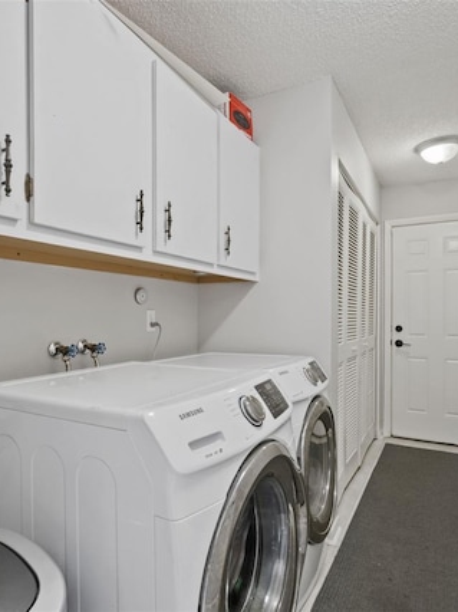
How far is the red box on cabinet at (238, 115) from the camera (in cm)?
213.7
